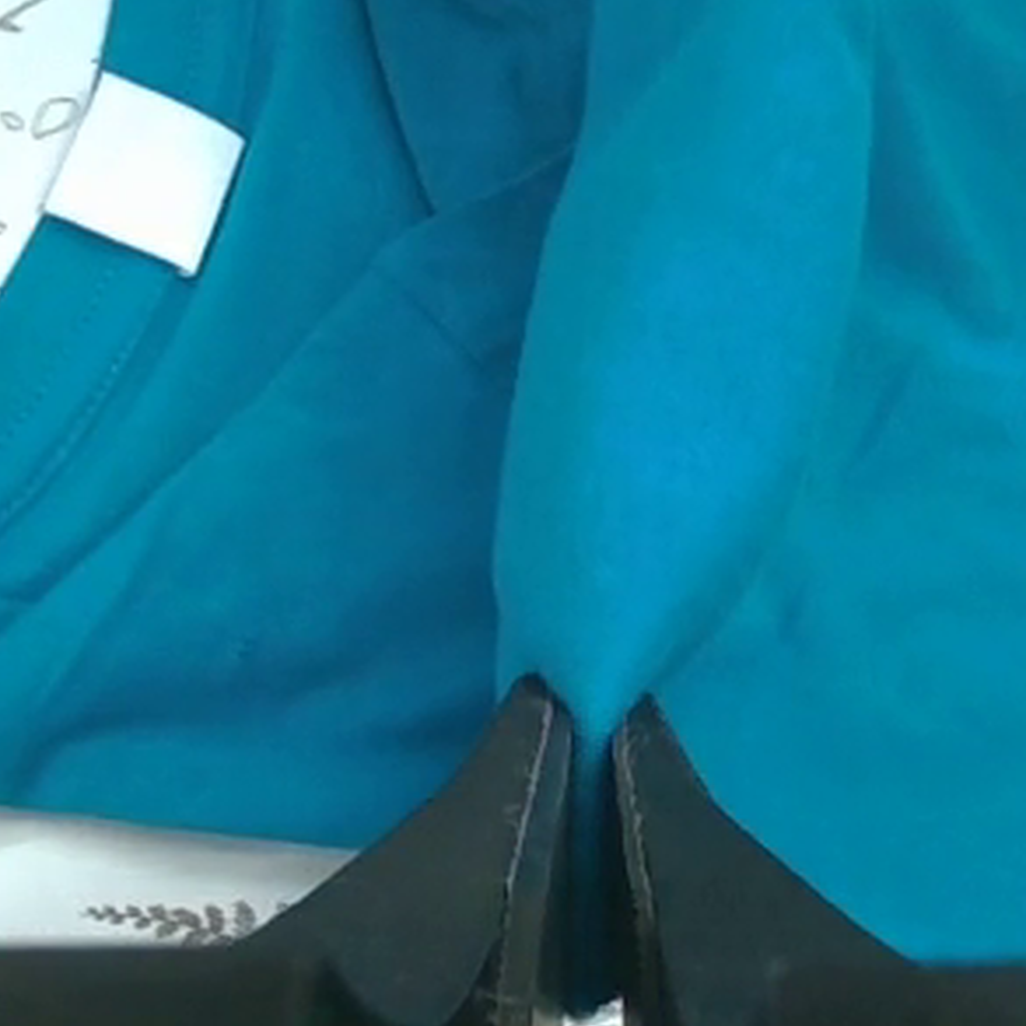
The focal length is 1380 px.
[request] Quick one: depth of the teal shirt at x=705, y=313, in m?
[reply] 0.146 m.
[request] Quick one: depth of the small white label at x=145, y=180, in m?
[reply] 0.220 m.
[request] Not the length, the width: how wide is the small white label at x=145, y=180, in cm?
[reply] 2.5 cm.
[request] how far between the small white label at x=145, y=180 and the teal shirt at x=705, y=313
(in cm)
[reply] 11.7 cm.
